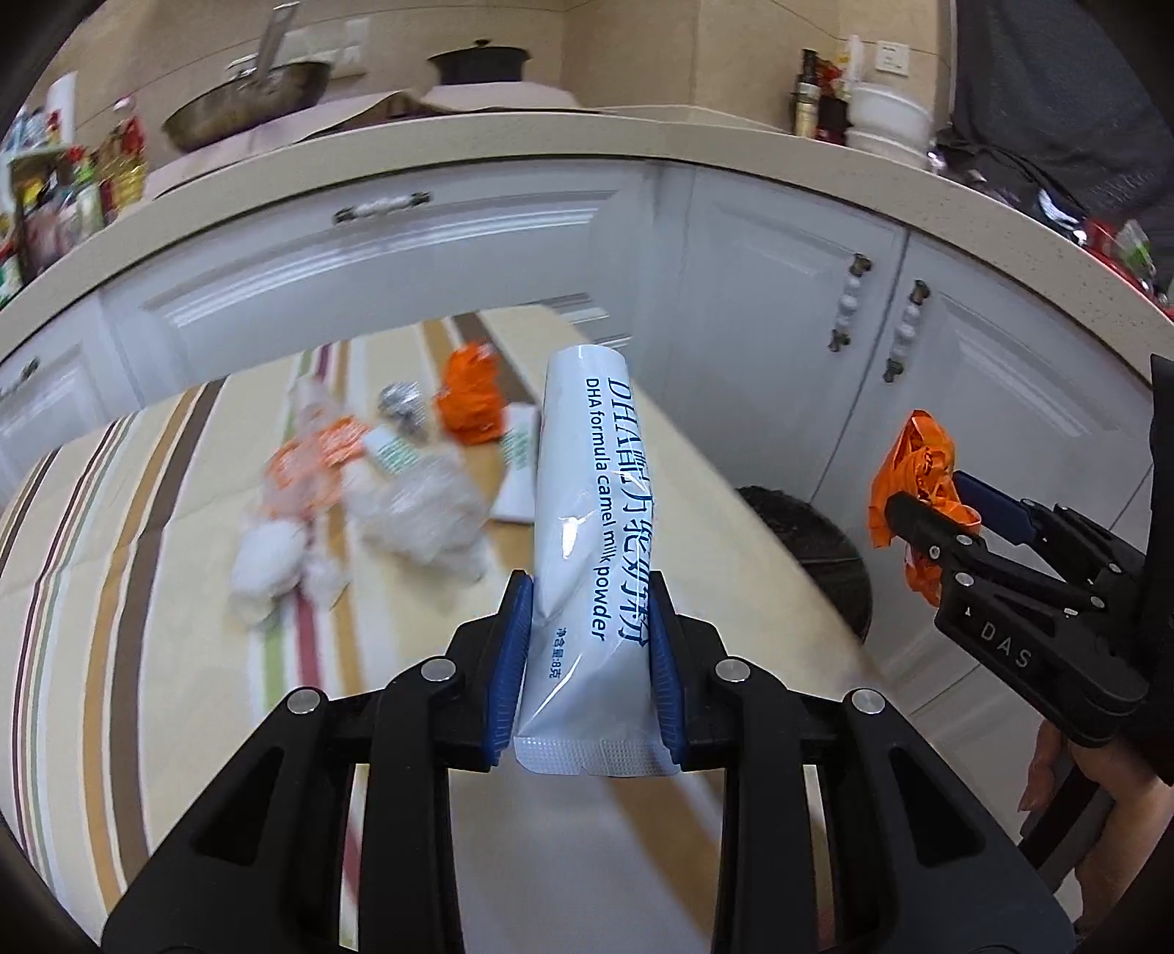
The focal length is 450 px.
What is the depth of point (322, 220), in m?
0.395
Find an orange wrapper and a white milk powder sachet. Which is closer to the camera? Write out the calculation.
Orange wrapper: at (470, 402), depth ≈ 25.4 cm
White milk powder sachet: at (585, 713), depth ≈ 9.1 cm
Depths: 9.1 < 25.4
Answer: white milk powder sachet
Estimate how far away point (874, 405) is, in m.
0.445
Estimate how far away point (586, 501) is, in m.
0.123
